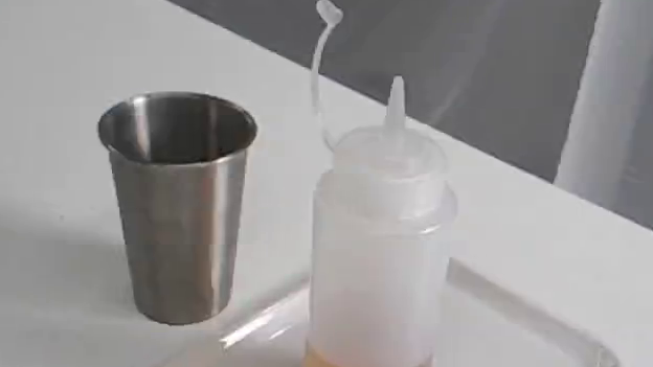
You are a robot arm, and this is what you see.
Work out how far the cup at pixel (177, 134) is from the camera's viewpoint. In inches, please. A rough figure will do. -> Roughly 22 inches
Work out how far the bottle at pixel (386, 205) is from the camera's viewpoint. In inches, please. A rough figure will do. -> Roughly 17 inches
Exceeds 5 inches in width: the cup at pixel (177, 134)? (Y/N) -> N
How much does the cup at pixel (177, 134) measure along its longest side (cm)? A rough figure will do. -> Roughly 14 centimeters
